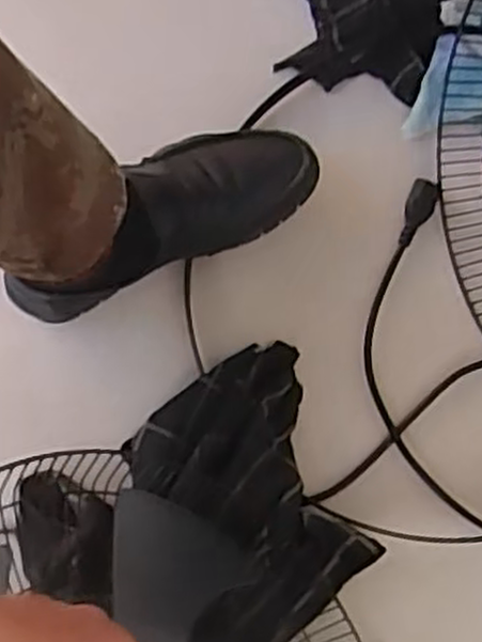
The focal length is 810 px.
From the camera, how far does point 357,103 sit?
2.305ft

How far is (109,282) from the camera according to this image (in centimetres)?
60.6

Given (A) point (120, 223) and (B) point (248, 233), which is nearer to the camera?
(A) point (120, 223)

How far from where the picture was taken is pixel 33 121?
1.366 feet

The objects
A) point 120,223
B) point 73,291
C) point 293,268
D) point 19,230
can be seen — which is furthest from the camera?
point 293,268

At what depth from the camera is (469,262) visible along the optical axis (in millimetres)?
679

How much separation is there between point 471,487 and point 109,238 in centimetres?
33.9

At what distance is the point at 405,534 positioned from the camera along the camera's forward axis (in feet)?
2.033

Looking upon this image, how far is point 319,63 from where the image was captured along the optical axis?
706mm

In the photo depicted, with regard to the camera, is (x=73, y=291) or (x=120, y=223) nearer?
(x=120, y=223)

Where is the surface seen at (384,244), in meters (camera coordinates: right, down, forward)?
(0.119, -0.064, 0.676)

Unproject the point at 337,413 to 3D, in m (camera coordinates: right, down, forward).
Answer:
(0.078, 0.075, 0.653)

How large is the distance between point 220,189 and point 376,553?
30.3cm

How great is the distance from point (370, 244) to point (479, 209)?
9.7 cm

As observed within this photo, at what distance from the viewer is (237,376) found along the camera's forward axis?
25.13 inches

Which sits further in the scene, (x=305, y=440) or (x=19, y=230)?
(x=305, y=440)

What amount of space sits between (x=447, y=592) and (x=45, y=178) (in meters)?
0.428

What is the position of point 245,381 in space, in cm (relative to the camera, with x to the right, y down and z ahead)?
(0.3, 4.8, 63.2)

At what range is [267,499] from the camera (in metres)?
0.597

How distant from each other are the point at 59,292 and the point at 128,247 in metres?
0.072

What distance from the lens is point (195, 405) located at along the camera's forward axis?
62.7cm

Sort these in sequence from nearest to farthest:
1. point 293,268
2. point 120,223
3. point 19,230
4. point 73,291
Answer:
point 19,230 → point 120,223 → point 73,291 → point 293,268

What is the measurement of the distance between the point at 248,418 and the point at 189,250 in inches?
5.36
